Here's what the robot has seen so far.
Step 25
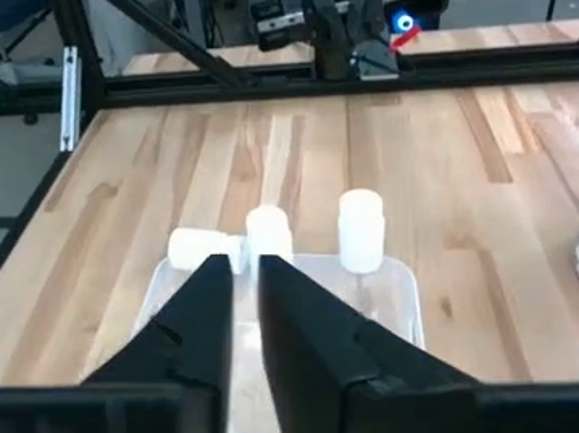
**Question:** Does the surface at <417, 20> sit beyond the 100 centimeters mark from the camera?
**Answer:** No.

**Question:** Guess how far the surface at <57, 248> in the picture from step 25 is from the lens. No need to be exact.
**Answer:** About 55 centimeters.

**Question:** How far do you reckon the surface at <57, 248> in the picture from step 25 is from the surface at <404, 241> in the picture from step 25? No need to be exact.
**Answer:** About 36 centimeters.

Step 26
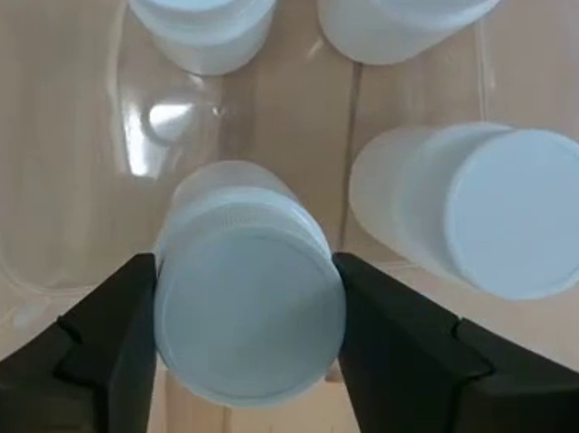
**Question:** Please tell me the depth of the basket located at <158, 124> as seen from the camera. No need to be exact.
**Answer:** About 18 centimeters.

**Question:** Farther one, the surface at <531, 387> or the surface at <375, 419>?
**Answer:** The surface at <375, 419>.

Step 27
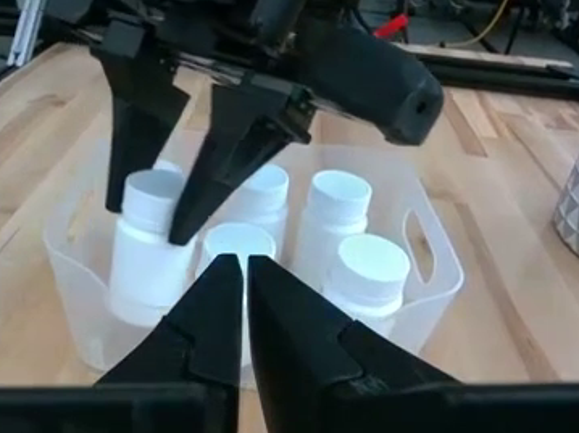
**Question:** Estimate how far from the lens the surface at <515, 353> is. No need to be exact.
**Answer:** About 34 centimeters.

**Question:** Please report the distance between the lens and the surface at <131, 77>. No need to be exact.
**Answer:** About 23 centimeters.

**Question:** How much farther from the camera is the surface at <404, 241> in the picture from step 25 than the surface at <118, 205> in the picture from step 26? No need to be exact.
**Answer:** 36 centimeters.

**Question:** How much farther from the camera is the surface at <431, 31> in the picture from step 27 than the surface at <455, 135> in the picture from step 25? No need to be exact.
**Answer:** 321 centimeters.

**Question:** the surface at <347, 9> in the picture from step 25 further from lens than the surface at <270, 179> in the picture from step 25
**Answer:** No.

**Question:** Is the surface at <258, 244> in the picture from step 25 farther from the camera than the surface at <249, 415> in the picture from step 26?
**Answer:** Yes.

